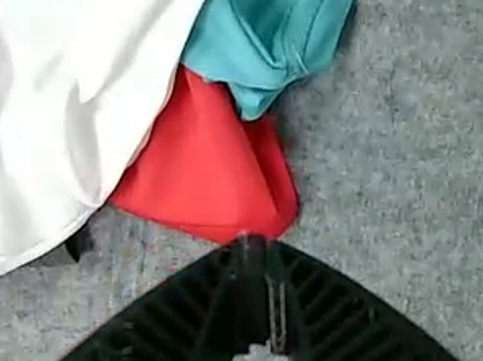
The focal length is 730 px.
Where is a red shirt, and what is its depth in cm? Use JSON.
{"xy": [209, 169], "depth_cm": 25.1}
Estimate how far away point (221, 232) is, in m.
0.256
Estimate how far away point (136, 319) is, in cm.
10.7
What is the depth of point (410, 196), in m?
0.272
